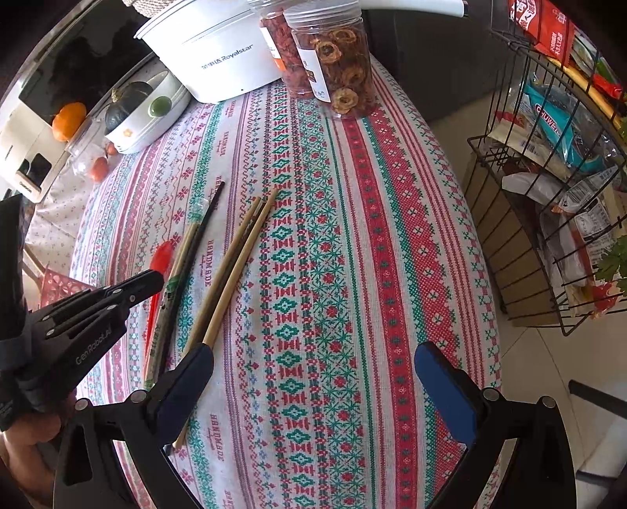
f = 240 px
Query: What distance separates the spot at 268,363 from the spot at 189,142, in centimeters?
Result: About 28.2 cm.
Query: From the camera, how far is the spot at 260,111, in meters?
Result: About 0.225 m.
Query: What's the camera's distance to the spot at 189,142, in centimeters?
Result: About 24.6 cm.
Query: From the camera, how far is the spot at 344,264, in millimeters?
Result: About 155 mm.
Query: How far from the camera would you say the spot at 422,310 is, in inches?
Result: About 5.2 in.
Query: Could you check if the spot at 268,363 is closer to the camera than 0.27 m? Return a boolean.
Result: True
